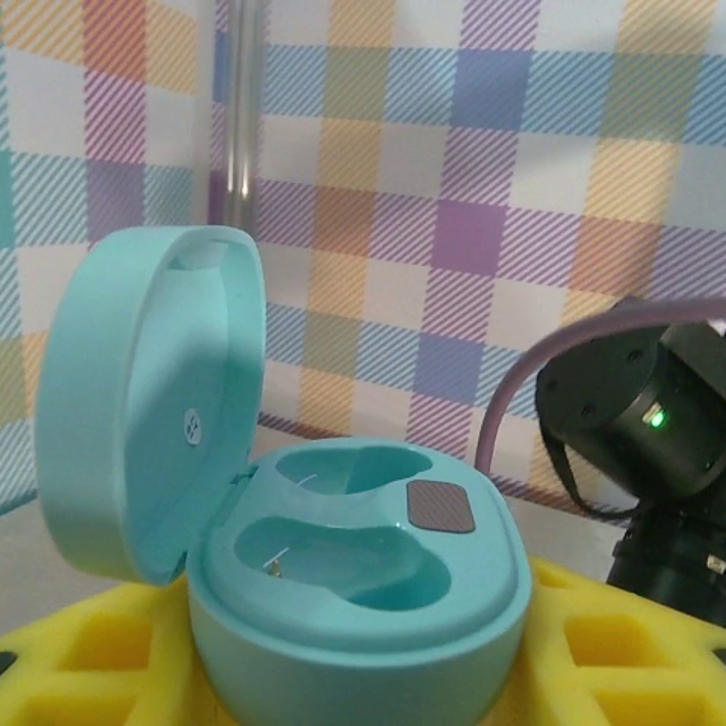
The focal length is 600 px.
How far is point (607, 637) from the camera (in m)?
0.068
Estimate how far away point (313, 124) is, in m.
0.803
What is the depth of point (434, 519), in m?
0.075
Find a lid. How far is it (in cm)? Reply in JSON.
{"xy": [150, 381], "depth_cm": 7.4}
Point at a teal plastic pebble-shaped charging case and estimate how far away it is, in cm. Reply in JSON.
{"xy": [359, 578], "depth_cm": 7.2}
